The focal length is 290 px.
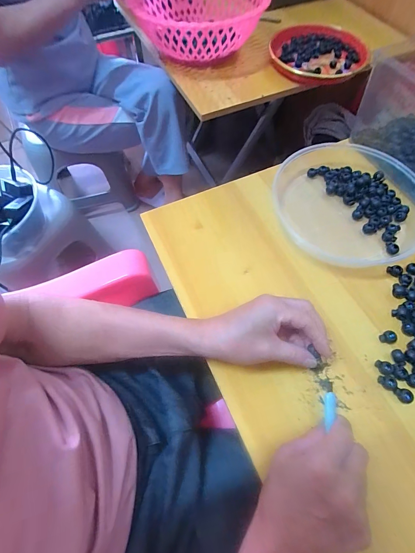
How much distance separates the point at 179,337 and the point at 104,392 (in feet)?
0.384

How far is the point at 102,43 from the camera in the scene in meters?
1.227

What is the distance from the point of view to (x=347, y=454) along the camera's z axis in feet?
0.879

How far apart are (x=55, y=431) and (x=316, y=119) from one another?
1.010 m

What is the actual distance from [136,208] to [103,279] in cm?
77.1

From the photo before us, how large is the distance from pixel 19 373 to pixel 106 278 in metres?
0.161

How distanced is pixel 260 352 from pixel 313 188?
325mm

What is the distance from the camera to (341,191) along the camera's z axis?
1.575 ft

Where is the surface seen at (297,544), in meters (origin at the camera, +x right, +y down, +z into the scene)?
(0.075, 0.222, 0.241)

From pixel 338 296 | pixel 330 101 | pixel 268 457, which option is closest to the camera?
pixel 268 457

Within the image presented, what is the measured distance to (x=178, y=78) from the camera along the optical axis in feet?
2.223

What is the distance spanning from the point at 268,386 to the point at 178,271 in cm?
19.6

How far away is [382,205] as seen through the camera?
0.461 m

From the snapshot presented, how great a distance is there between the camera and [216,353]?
31.7 centimetres

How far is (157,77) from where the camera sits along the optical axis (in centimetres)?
67.4

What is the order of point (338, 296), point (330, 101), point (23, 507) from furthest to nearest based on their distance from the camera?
point (330, 101) → point (338, 296) → point (23, 507)

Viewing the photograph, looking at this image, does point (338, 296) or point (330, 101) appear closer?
point (338, 296)

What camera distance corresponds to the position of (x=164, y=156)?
801 millimetres

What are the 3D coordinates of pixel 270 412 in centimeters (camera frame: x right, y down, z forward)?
(7.3, 15.6, 33.6)

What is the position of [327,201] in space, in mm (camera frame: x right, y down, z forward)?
(202, -126, 489)

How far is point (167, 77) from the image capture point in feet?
2.191

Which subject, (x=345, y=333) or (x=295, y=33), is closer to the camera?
(x=345, y=333)

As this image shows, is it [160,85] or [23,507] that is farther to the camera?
[160,85]
